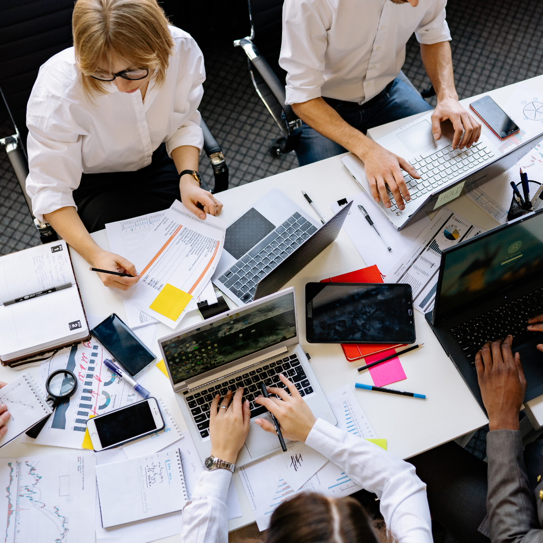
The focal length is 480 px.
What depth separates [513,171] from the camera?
1.52 m

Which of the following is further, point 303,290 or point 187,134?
point 187,134

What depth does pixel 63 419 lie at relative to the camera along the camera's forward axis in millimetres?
1172

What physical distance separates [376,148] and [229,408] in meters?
0.90

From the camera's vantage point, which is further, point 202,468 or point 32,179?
point 32,179

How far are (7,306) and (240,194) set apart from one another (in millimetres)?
718

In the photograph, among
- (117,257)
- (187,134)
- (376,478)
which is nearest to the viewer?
(376,478)

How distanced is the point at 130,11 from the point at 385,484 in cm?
126

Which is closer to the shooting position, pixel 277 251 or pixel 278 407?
pixel 278 407

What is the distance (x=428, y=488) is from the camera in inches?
51.9

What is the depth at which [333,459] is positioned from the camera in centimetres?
112

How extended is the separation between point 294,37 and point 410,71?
4.53 ft

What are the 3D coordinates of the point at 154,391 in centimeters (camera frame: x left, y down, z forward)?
(30, 30, 121)

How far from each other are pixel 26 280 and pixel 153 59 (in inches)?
26.6

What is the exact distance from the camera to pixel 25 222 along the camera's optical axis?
7.41 ft

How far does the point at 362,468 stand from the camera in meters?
1.10

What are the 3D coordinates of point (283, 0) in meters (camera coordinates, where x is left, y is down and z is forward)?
(-0.04, -0.94, 1.65)

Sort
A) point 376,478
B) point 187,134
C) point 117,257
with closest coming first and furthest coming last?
1. point 376,478
2. point 117,257
3. point 187,134

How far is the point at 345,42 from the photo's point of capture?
1565 millimetres

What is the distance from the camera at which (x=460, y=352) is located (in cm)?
127

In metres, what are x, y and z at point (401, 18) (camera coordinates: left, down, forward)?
(-0.43, -0.83, 1.57)

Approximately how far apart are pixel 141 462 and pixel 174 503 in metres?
0.12

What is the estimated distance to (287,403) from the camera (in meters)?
1.16
